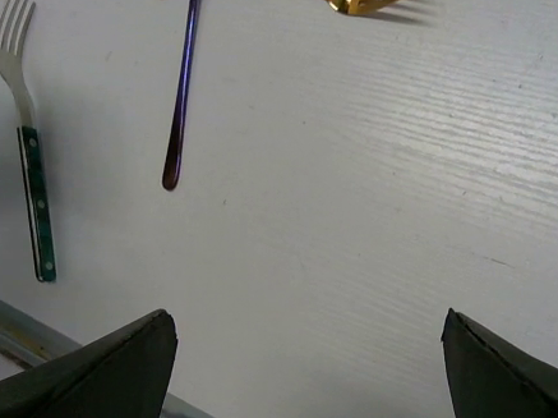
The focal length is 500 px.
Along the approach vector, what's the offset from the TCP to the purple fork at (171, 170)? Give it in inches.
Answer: approximately 7.1 in
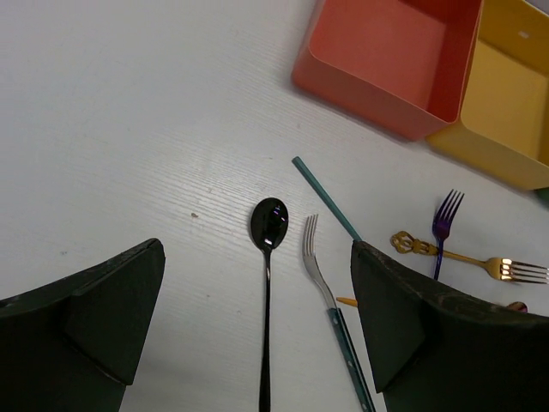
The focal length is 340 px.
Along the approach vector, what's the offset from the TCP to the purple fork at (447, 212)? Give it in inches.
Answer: approximately 6.9 in
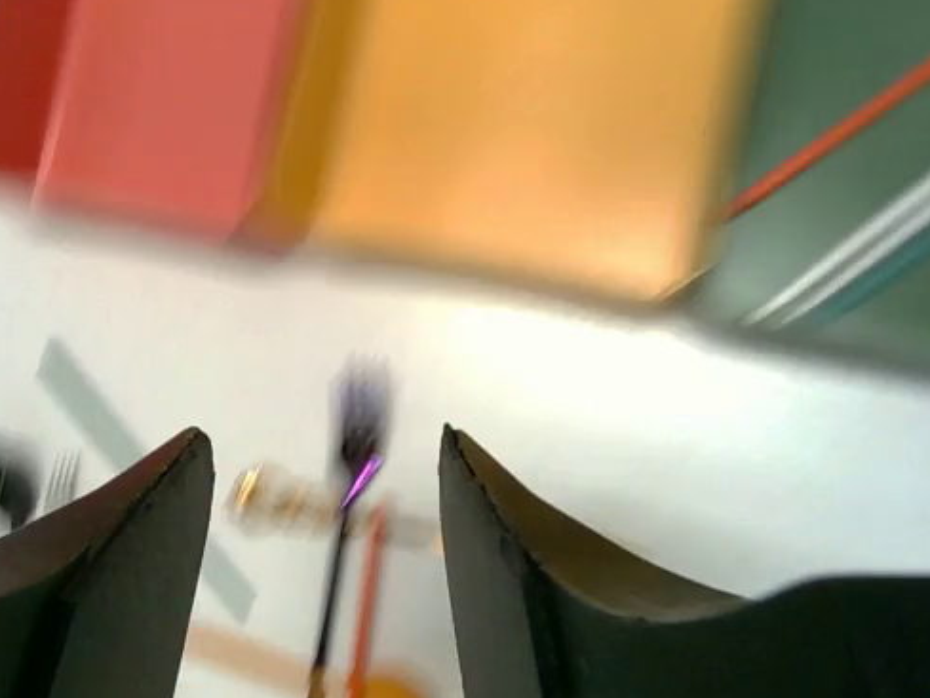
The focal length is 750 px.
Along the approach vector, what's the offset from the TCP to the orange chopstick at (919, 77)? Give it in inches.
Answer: approximately 7.6 in
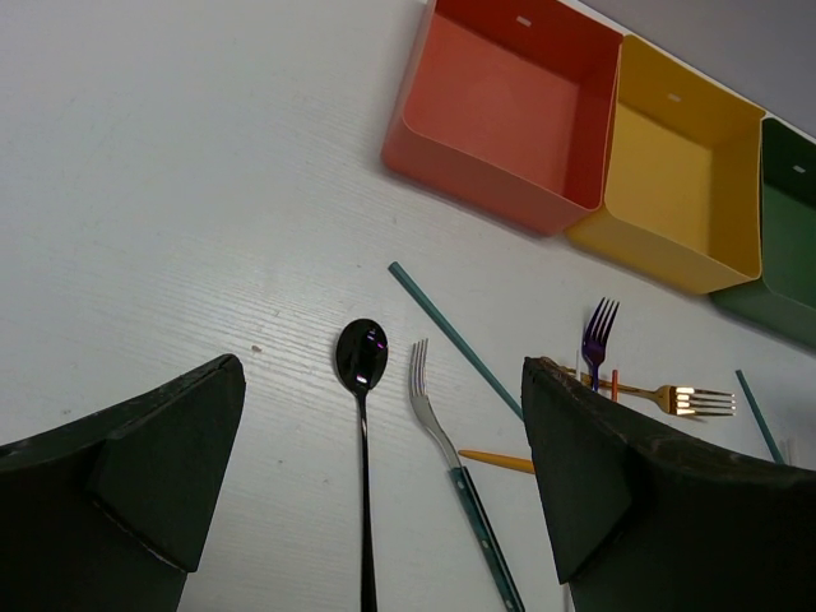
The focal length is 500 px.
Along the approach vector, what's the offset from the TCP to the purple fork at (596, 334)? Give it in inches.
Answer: approximately 7.4 in
